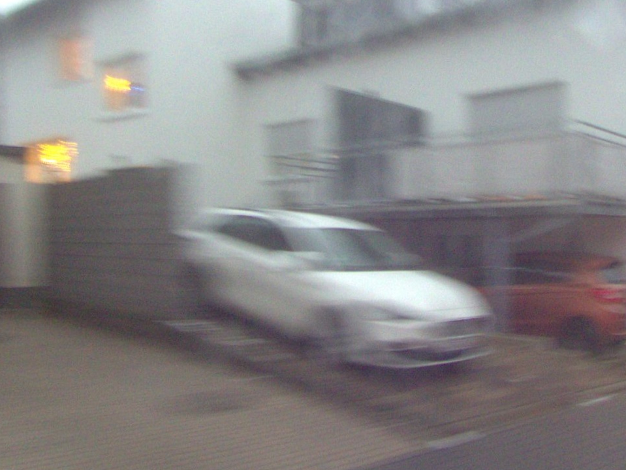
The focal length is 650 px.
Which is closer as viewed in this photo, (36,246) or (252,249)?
(252,249)

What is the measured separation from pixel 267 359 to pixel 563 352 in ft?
13.5

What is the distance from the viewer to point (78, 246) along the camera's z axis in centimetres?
1097

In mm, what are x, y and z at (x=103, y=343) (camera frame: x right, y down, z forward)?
(-2700, 1359, 8611)

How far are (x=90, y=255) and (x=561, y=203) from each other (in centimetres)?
719

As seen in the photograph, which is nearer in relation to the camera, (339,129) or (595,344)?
(595,344)

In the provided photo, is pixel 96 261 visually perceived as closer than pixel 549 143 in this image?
No

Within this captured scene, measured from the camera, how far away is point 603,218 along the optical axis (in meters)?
11.0

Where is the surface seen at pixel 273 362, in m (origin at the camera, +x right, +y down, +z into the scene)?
(-0.40, 1.25, 6.63)

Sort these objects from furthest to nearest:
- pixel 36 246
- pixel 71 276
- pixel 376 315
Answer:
1. pixel 36 246
2. pixel 71 276
3. pixel 376 315

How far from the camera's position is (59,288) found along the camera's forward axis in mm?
11624

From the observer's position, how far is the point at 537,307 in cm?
945

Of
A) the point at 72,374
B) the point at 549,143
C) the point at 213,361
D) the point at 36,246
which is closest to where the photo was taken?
the point at 72,374

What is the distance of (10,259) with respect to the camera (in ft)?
39.3

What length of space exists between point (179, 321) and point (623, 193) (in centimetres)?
655

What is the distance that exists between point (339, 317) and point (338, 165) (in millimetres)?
5205

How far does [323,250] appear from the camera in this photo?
857cm

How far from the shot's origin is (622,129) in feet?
35.3

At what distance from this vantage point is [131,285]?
9559 millimetres

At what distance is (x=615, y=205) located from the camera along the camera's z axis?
9339mm

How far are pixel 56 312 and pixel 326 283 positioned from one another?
20.4ft

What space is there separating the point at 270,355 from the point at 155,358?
149cm

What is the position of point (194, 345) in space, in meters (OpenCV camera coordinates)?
(-1.42, 1.29, 7.94)
